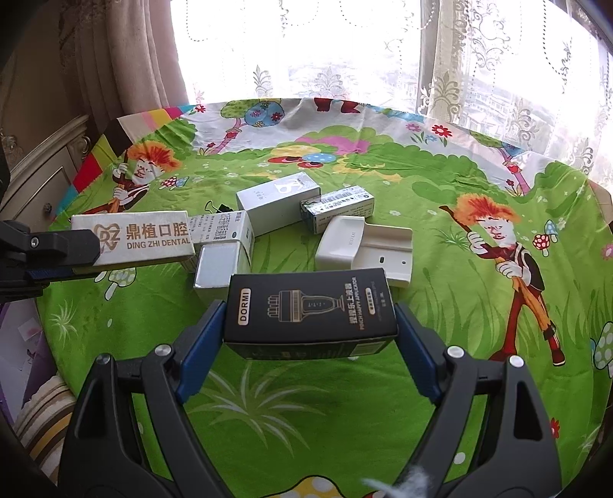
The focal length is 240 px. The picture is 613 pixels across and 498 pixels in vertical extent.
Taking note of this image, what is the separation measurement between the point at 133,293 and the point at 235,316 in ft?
0.564

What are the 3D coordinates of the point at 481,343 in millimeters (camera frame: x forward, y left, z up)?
(140, -139, -86)

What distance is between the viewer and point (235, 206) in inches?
11.19

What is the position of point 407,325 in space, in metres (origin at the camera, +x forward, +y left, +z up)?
(0.091, -0.042, -0.038)

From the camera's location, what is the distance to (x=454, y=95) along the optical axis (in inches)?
13.99

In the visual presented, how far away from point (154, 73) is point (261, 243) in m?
0.522

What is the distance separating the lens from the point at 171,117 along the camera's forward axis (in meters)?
0.435

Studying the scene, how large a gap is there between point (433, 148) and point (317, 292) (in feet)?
1.304

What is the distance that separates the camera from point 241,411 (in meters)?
0.122

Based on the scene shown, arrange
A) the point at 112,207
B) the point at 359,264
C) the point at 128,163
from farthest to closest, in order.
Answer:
the point at 128,163 > the point at 112,207 > the point at 359,264

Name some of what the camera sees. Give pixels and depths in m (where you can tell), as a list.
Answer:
- cabinet (42,180)
- grey-white box (278,205): 0.233 m
- dark green box (337,207): 0.227 m
- black DORMI box (310,310): 0.105 m
- white plastic holder (364,245)
- silver box (218,266): 0.163 m

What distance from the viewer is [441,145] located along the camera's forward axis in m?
0.375

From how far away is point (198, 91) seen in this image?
0.527 m

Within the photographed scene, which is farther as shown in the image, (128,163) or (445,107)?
(445,107)

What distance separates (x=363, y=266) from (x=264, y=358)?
0.401 feet

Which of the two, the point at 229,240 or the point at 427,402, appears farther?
the point at 229,240

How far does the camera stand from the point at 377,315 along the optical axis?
0.336ft

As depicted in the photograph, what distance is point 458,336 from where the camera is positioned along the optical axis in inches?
5.91
